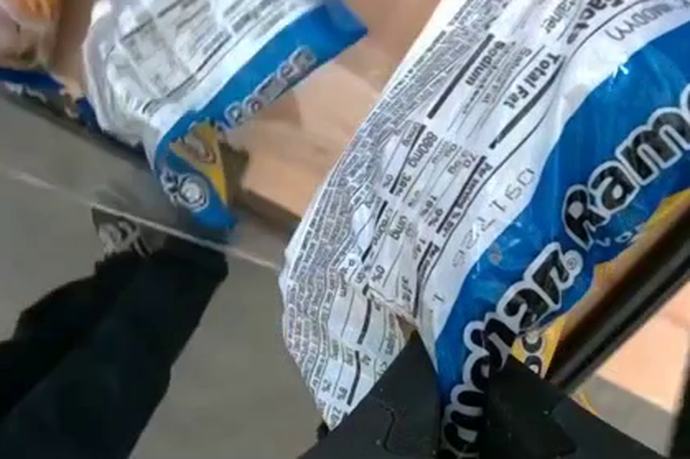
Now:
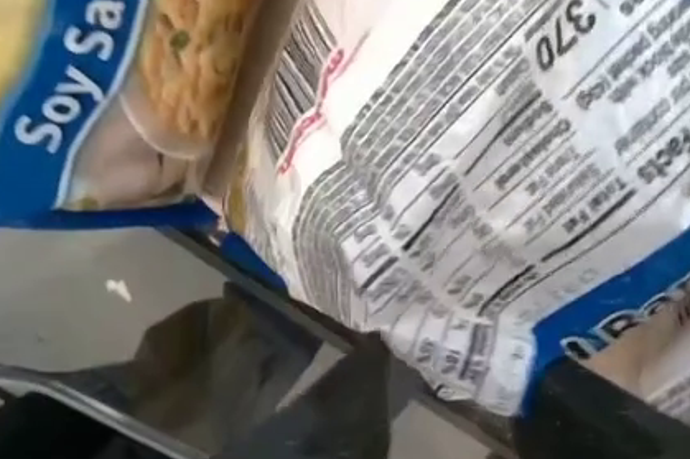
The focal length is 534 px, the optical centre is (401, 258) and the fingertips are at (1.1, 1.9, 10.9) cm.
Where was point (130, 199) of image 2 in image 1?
[0, 54]
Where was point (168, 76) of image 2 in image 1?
out of view
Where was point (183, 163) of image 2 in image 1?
[34, 35]
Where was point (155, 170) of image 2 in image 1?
[15, 35]
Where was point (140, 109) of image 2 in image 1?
out of view
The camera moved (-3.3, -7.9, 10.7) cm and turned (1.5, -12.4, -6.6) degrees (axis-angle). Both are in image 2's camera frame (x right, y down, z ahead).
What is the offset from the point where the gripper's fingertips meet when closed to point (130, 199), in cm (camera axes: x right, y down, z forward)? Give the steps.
Match in image 1: (0, 54)
Lens distortion: small
Corrected for the turn = (0, 54) rotated by (-1.5, 12.4, 6.6) degrees = (181, 60)
Parallax in y = 60 - 199 = -139 px
Pixels from centre = 60 - 258 = -198 px
Depth = (focal length * move down - pixels from centre * move ahead) / parallax = (534 * (-7.9) - (-198) * 10.7) / (-139) = (-4218.6 - (-2118.6)) / (-139) = -2100 / (-139) = 15.1 cm
Right of the camera = (x - centre x) * depth / focal length = (130 - 401) * 15.1 / 534 = -7.7 cm
Down from the camera = (y - centre y) * depth / focal length = (199 - 258) * 15.1 / 534 = -1.7 cm
From the fingertips = (right, down, depth) - fingertips = (-7.7, -1.7, 15.1) - (1.1, 1.9, 10.9) = (-8.8, -3.6, 4.2) cm
Between the fingers? no
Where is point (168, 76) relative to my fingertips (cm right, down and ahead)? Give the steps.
Match in image 1: out of view, so can't triangulate
Estimated depth: about 13.2 cm
Right of the camera = (x - centre x) * depth / focal length = (168 - 401) * 13.2 / 534 = -5.8 cm
Down from the camera = (y - centre y) * depth / focal length = (76 - 258) * 13.2 / 534 = -4.5 cm
From the fingertips = (right, down, depth) - fingertips = (-5.8, -4.5, 13.2) - (1.1, 1.9, 10.9) = (-6.9, -6.4, 2.3) cm
Between the fingers? no
